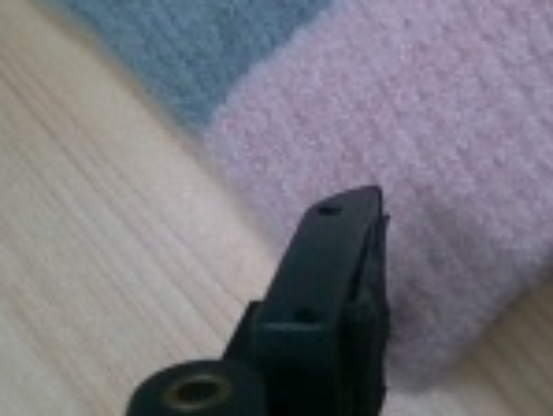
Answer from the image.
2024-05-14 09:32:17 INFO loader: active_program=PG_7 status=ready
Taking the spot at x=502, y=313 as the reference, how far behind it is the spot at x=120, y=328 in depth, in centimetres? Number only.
2.8

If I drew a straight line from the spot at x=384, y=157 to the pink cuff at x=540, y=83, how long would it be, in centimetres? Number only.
2.5

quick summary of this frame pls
A black gripper finger reaches up from the bottom of the frame over a fuzzy pink and blue-grey knitted item on a light wood surface.

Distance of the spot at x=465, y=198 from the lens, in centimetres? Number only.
11.0

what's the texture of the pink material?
soft and fuzzy

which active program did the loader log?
PG_7

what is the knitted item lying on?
It's lying on a light wood-grain surface.

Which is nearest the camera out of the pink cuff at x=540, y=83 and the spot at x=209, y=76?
pink cuff at x=540, y=83

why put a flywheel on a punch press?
It stores energy between strokes and releases it during the punch, so a smaller motor can do the job.

